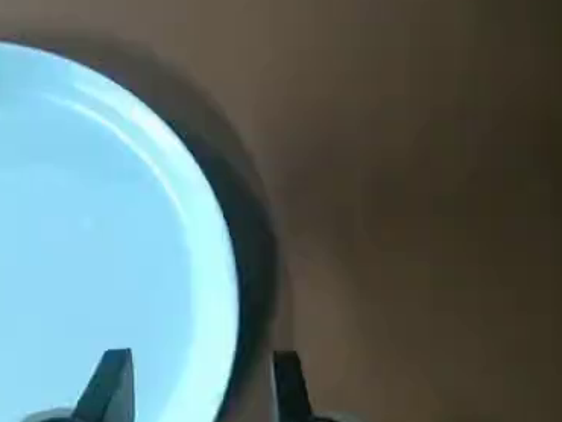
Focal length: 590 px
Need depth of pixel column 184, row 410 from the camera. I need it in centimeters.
Depth: 21.8 cm.

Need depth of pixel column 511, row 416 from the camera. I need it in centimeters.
Depth: 25.0 cm.

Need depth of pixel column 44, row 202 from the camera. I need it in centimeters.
Depth: 21.5 cm.

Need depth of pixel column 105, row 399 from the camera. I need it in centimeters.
Depth: 12.2 cm.

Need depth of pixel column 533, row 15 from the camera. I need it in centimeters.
Depth: 26.5 cm.

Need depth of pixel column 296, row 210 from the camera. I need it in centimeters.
Depth: 23.7 cm.

